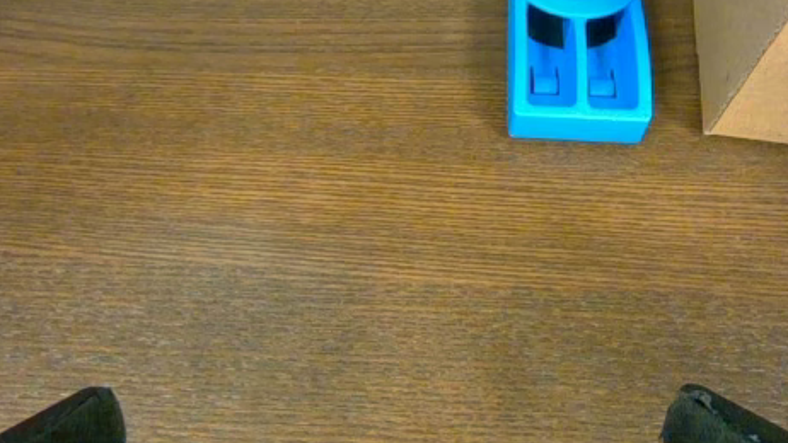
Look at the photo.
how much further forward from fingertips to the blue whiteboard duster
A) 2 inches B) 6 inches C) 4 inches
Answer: B) 6 inches
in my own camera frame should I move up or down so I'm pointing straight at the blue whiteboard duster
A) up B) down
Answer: A) up
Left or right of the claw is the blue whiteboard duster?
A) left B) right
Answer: B) right
